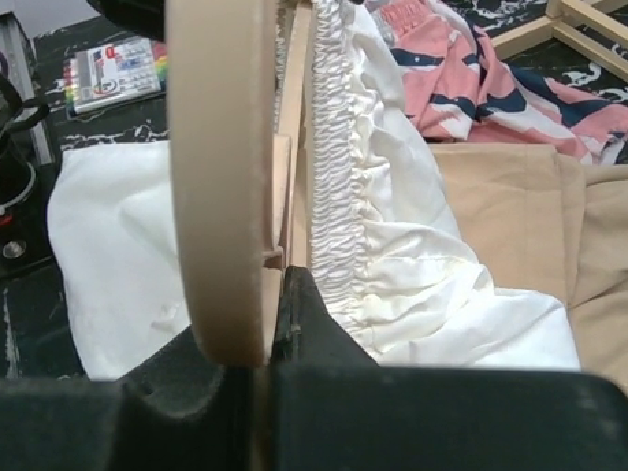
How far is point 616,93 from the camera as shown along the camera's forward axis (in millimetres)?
581

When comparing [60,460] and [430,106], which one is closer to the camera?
[60,460]

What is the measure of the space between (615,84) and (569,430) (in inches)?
25.45

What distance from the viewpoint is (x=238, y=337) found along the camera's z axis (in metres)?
0.070

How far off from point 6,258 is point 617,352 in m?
0.481

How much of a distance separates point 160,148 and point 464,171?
0.843ft

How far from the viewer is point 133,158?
0.511 meters

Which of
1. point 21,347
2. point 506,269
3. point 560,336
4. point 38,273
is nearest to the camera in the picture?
point 560,336

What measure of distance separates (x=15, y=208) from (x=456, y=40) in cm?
43.3

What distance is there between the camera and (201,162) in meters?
0.054

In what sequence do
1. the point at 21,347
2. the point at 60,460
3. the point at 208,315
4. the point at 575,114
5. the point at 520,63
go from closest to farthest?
the point at 60,460 → the point at 208,315 → the point at 21,347 → the point at 575,114 → the point at 520,63

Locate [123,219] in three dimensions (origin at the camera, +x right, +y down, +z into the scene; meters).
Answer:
(-0.162, -0.014, 0.502)

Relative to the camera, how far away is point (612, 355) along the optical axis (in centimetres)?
39.5

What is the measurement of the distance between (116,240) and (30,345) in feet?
0.340

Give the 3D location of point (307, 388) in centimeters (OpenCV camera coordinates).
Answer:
(0.0, 0.9, 3.4)

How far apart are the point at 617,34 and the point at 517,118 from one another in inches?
5.75

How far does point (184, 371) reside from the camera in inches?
3.18

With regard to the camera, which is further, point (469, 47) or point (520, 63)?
point (520, 63)

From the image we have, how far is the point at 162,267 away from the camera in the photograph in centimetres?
46.8

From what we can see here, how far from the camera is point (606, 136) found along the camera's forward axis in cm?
51.8

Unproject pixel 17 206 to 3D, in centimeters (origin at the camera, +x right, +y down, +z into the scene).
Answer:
(-26.8, -2.7, 52.8)

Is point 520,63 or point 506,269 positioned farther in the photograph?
point 520,63

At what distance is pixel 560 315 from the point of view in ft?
1.012
